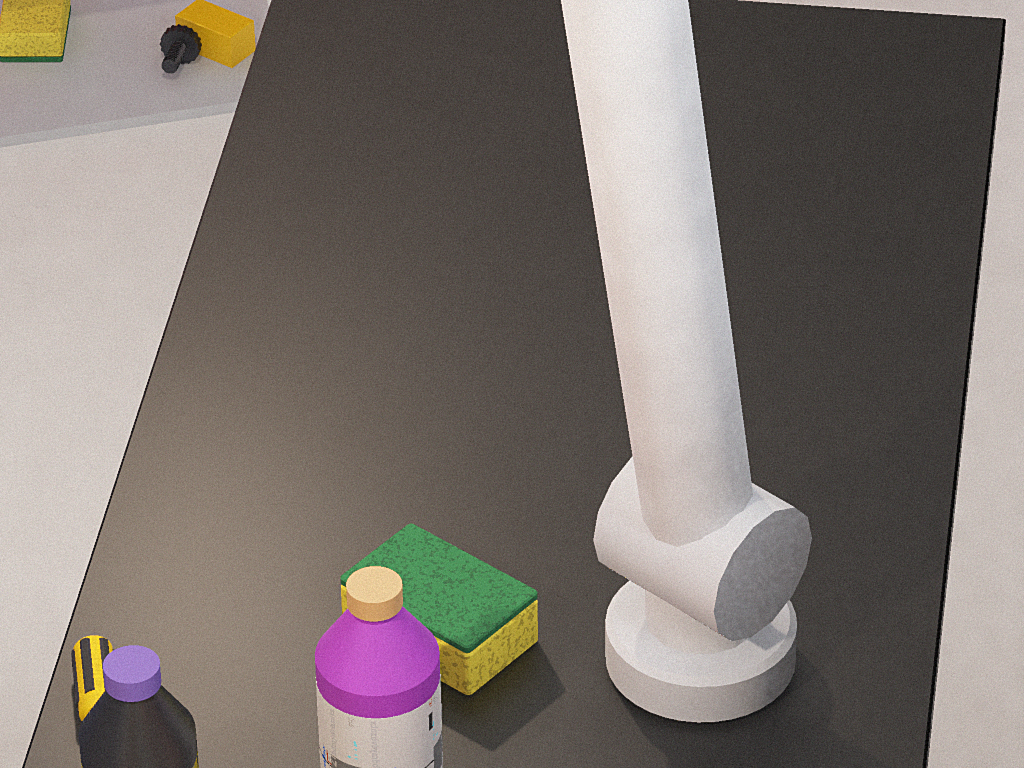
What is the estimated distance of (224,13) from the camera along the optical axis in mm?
4421

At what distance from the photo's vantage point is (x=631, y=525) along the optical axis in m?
2.625

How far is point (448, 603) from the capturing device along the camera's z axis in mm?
2689

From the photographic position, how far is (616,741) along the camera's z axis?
2.654 metres

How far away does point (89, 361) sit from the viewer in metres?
4.087

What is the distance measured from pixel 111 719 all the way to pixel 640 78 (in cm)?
44.7

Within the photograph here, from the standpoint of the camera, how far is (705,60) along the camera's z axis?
10.431 feet

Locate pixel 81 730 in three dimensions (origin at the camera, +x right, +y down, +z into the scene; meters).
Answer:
(-0.229, 0.184, 2.500)

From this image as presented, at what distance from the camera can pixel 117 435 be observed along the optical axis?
4007mm

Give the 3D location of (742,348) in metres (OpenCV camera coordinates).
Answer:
(0.144, -0.022, 2.933)

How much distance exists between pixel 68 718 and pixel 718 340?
45.3cm

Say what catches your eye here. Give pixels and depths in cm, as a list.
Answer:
- bottle (378, 681): 251.7 cm

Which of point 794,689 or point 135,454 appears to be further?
point 135,454

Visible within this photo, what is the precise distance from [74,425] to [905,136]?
44.39 inches

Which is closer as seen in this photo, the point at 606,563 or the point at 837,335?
the point at 606,563

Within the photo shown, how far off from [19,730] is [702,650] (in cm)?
118.0

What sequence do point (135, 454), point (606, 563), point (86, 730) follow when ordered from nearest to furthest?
1. point (86, 730)
2. point (606, 563)
3. point (135, 454)

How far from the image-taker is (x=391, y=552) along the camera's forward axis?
2.725 metres
